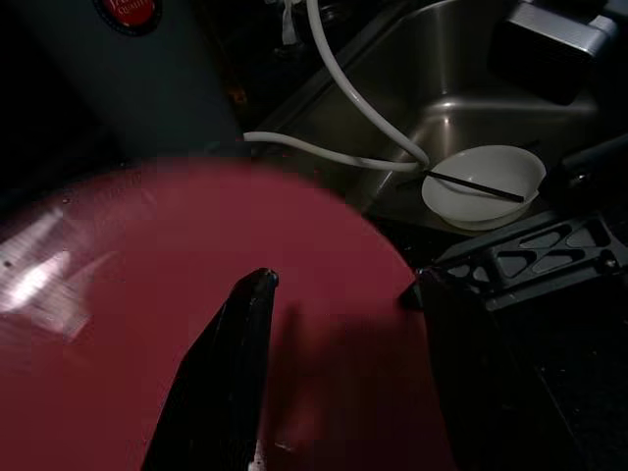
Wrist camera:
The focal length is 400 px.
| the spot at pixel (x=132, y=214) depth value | 0.166 meters |
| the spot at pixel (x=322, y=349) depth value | 0.156 meters |
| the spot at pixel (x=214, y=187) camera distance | 0.177 meters |
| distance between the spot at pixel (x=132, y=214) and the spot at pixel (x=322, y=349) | 0.096 meters |
